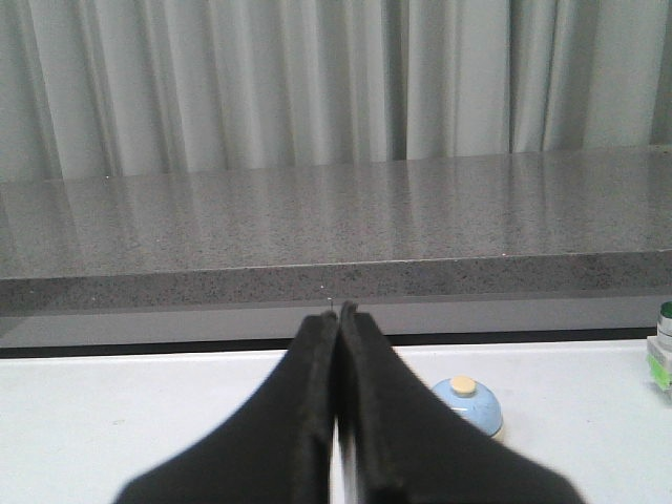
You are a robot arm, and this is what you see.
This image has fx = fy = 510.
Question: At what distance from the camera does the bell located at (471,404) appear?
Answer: The camera is 38.8 centimeters from the bell located at (471,404).

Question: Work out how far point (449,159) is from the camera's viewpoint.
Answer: That's 111.4 centimeters.

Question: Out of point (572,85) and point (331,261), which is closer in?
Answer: That would be point (331,261).

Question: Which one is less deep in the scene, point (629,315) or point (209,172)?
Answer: The closer one is point (629,315).

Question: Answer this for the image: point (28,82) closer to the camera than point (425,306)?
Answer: no

